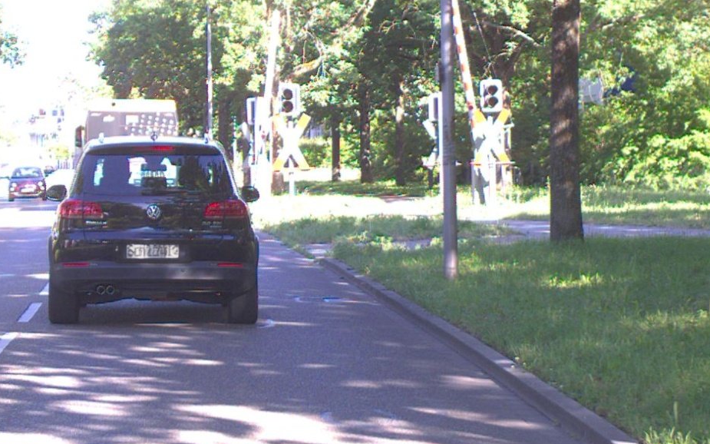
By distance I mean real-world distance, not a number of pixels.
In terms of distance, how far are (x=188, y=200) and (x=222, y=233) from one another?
0.45 metres

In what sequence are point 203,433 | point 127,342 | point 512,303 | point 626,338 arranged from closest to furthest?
point 203,433, point 626,338, point 127,342, point 512,303

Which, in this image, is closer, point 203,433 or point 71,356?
point 203,433

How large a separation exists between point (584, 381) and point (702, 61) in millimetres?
61902

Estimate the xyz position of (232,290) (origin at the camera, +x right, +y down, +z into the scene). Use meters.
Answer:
(-1.03, 0.57, 22.13)

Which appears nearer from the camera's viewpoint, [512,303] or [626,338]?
[626,338]

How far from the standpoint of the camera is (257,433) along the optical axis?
1420 centimetres

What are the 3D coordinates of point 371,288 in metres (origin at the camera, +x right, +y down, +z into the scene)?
(0.17, 0.72, 28.72)

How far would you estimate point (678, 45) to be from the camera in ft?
263

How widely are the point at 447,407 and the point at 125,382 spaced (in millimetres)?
2578

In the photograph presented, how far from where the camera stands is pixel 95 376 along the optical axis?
17.7 metres

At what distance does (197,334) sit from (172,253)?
2.37ft

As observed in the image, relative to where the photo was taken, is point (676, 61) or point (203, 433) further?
point (676, 61)

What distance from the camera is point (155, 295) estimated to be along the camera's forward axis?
22.1m

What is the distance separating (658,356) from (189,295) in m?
6.43

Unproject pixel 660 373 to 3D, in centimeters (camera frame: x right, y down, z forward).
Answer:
(183, 90, 1584)

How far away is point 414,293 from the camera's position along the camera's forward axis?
2627 cm

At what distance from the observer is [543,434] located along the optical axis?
14.4 meters

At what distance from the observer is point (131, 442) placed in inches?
542

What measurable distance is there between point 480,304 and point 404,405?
7.15m

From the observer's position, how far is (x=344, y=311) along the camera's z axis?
25.1 meters

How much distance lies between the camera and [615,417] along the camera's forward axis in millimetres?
14293

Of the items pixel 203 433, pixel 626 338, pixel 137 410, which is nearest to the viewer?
pixel 203 433
